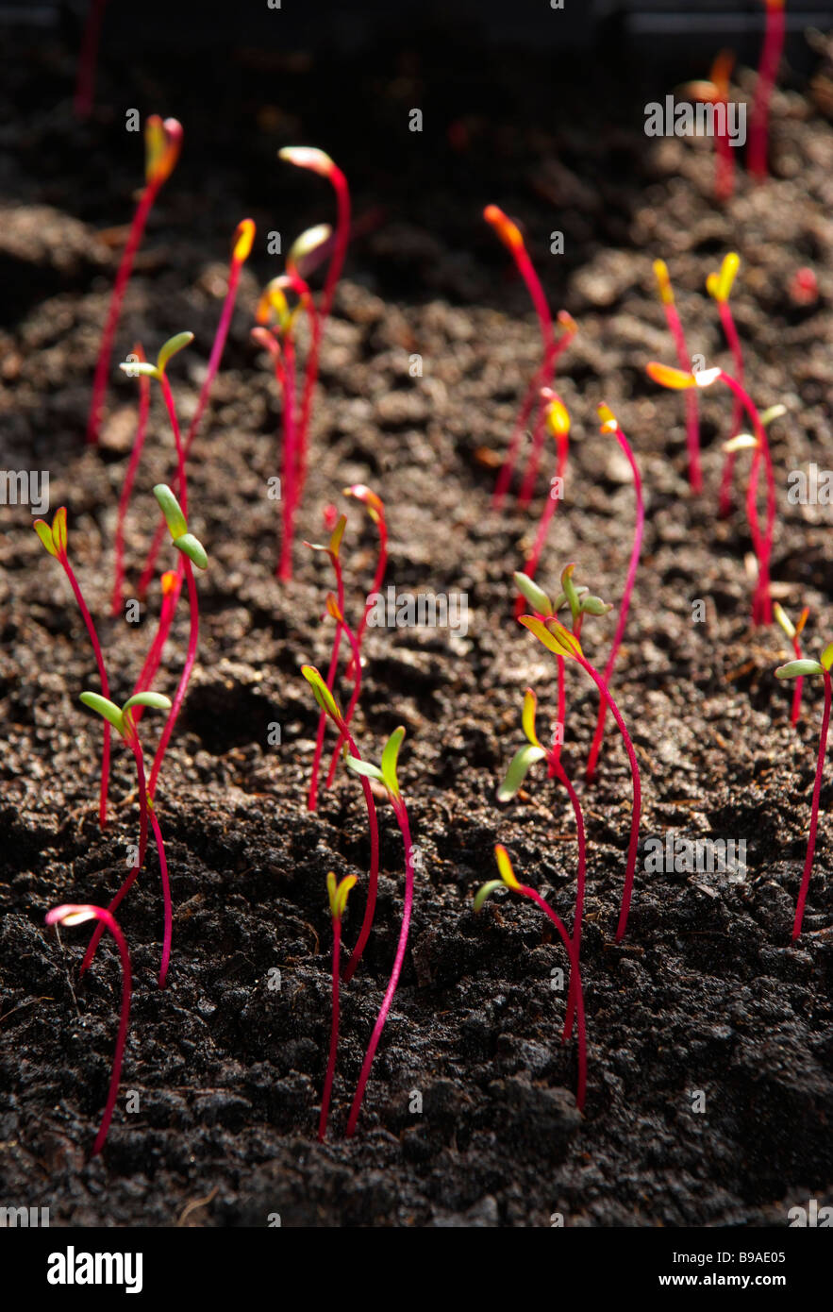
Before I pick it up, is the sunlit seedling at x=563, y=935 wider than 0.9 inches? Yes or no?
no
